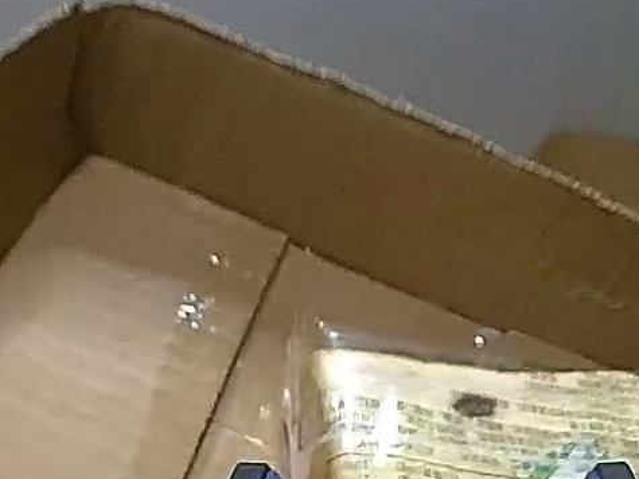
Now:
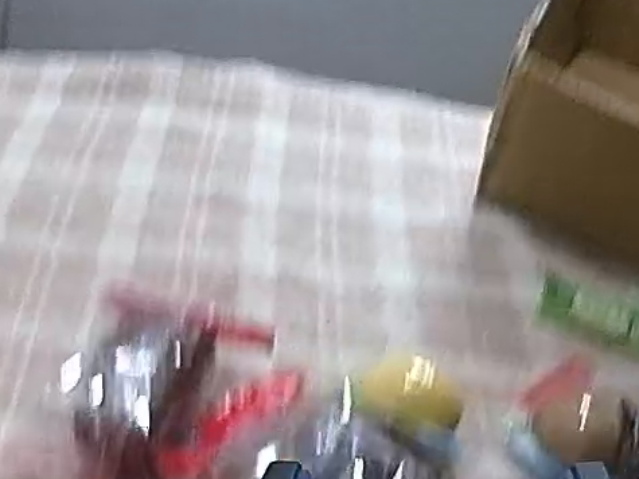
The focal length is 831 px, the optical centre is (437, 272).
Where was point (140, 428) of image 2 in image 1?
out of view
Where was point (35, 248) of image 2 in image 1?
out of view
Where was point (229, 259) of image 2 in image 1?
out of view
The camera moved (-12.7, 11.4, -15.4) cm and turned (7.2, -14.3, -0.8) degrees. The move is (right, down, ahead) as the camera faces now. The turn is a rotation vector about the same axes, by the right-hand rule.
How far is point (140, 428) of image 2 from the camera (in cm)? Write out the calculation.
Match in image 1: out of view, so can't triangulate
Estimated depth: about 19.1 cm
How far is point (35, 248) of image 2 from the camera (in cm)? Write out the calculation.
Match in image 1: out of view, so can't triangulate
Estimated depth: about 25.5 cm
